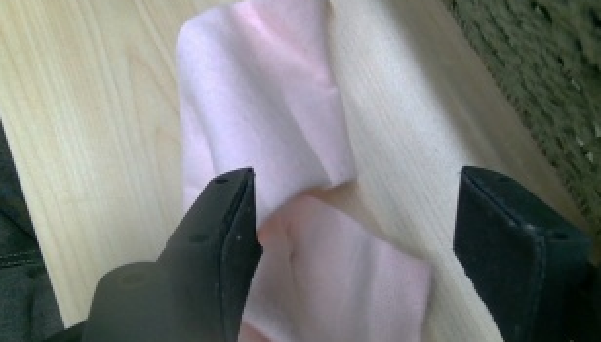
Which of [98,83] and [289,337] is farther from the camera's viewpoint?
[98,83]

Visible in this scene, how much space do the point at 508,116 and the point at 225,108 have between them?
107 millimetres

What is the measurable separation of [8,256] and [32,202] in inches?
5.32

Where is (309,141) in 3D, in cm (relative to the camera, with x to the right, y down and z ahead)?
(0.4, -1.2, 17.1)

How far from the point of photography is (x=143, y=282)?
2.62 inches

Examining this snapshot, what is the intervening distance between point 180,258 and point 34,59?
0.186m

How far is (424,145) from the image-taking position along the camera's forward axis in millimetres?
165

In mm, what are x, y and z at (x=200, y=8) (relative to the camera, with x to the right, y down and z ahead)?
(-45, -73, 194)

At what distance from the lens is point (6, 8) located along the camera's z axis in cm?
21.6

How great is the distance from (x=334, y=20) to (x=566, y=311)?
0.146 meters

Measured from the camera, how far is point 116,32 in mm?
200

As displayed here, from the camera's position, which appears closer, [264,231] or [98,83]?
[264,231]

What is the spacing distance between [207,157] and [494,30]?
117 millimetres

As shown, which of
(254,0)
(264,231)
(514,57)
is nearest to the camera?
(514,57)

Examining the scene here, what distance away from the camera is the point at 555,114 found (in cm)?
13.4

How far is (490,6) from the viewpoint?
0.454 feet

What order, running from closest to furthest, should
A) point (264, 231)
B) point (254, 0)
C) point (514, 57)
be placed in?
1. point (514, 57)
2. point (264, 231)
3. point (254, 0)

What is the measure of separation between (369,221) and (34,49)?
178 millimetres

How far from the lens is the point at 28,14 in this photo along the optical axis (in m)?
0.212

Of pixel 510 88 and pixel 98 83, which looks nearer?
pixel 510 88

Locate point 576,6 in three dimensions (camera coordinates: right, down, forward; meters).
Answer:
(0.068, -0.040, 0.101)

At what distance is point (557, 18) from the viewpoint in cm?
10.9

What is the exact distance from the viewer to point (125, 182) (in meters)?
0.186
